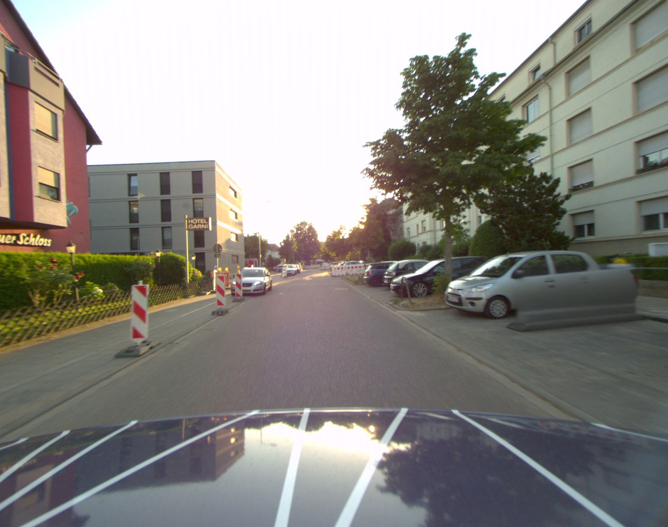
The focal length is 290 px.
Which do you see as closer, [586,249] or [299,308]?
[299,308]

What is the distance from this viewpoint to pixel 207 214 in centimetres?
2933

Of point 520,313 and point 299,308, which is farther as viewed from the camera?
point 299,308

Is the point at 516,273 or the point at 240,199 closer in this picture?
the point at 516,273

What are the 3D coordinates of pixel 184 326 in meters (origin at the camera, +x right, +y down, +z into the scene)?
(-4.34, 1.81, 7.87)

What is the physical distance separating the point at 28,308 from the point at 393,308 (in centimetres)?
1193

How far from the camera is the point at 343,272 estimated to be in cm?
3416

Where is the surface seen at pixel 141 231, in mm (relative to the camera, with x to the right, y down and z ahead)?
(-20557, -3430, 28669)

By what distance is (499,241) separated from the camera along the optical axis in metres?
19.2

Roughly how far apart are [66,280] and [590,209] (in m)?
25.8

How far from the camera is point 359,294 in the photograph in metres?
15.0

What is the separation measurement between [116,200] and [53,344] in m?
29.2

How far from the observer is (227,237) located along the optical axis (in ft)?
107

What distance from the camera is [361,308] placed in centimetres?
1034

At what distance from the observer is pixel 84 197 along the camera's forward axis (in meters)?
15.3

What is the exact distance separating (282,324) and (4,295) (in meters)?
8.39

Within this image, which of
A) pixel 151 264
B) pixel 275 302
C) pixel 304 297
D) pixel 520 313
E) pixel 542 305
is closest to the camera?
pixel 542 305

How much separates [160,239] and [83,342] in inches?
1036

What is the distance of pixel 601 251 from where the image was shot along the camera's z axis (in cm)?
1801

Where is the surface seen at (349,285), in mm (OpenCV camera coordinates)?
(908, 1553, 20193)

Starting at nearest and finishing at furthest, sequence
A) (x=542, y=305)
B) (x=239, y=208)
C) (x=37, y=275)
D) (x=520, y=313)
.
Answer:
(x=542, y=305) < (x=520, y=313) < (x=37, y=275) < (x=239, y=208)

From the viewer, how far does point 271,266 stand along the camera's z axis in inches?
2632

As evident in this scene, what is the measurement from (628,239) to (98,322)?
23.8 m
